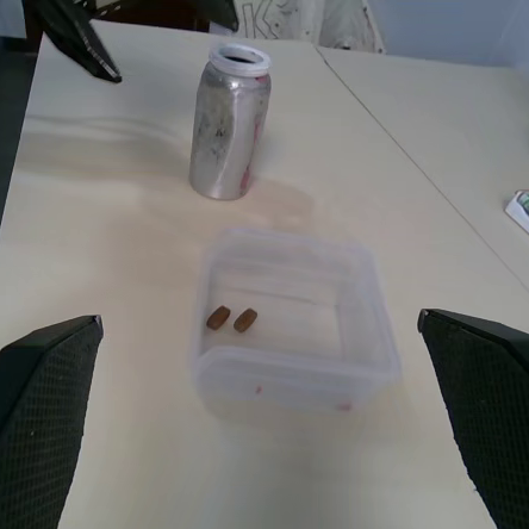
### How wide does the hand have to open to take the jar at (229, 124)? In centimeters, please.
Just about 5.6 centimetres.

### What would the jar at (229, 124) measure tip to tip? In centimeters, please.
I'd say 12.7 centimetres.

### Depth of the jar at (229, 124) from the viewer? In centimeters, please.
37.5 centimetres.

